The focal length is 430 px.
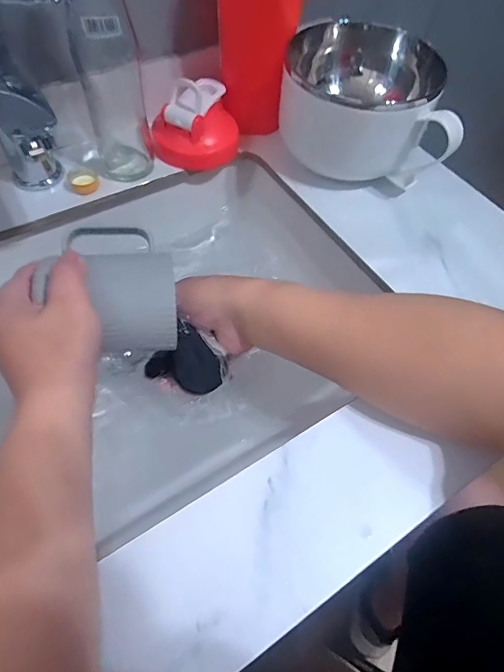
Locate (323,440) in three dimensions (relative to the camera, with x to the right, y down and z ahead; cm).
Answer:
(5.2, 7.5, 30.7)

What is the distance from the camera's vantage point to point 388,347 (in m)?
0.30

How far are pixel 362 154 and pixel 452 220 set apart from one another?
118mm

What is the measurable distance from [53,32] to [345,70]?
28.5 centimetres

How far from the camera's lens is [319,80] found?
0.43 metres

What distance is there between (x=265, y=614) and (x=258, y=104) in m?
0.46

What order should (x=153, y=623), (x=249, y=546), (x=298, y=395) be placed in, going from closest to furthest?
(x=153, y=623), (x=249, y=546), (x=298, y=395)

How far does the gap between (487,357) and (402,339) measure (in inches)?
2.06

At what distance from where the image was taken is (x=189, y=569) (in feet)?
0.86

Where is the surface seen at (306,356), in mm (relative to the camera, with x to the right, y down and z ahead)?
(43, 16, 334)

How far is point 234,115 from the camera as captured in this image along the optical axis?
471mm

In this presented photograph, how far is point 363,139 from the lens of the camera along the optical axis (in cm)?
38.8

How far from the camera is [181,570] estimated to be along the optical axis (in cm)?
26.0

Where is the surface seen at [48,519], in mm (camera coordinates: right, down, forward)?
(-108, 97, 225)

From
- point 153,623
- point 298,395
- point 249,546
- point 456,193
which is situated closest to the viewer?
point 153,623

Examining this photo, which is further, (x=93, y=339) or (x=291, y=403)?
(x=291, y=403)

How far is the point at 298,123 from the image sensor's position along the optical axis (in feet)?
1.38

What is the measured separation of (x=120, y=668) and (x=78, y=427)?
13.4 centimetres

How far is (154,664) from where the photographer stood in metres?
0.23

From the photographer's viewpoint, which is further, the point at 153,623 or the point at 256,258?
the point at 256,258

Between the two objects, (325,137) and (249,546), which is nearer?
(249,546)

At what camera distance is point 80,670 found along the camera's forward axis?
0.674 ft

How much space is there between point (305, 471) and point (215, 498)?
0.06 m
